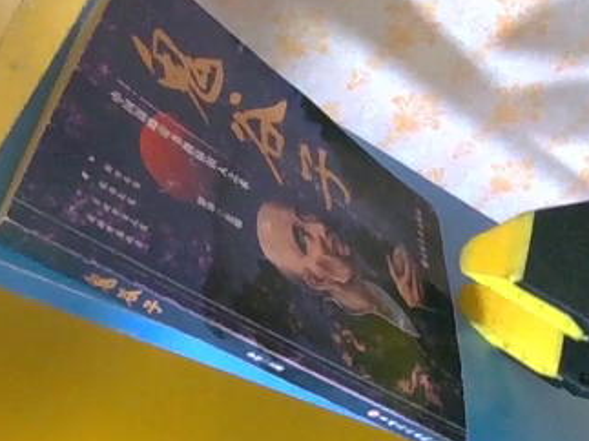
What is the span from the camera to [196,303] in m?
0.239

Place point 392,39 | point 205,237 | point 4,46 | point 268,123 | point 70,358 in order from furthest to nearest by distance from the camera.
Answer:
point 392,39
point 70,358
point 268,123
point 205,237
point 4,46

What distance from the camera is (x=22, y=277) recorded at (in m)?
0.221

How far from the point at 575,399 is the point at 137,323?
0.969 feet

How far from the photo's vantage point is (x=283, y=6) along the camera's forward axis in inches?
23.57

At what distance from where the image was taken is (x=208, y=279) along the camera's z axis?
0.248m

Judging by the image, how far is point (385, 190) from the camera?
37.3 cm

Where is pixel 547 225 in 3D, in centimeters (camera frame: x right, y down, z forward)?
(10.8, 0.2, 31.4)

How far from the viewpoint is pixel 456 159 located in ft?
2.416

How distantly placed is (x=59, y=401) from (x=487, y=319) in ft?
0.742

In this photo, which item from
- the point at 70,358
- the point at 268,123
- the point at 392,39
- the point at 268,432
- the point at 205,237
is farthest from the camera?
the point at 392,39

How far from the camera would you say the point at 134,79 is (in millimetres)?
264

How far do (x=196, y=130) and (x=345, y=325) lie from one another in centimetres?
9.9

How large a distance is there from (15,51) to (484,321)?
29.1cm

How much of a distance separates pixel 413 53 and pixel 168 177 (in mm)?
437

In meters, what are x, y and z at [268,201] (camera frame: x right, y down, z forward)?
(-0.011, -0.008, 0.292)

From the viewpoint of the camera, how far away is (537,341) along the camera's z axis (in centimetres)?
37.2

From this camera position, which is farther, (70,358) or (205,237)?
(70,358)

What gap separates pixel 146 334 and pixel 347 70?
0.446 meters

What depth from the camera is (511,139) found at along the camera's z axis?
72.4cm

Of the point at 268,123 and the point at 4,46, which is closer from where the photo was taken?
the point at 4,46

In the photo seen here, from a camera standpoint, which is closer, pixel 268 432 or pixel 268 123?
pixel 268 123

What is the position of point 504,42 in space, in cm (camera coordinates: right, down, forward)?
(18.2, -15.5, 64.6)
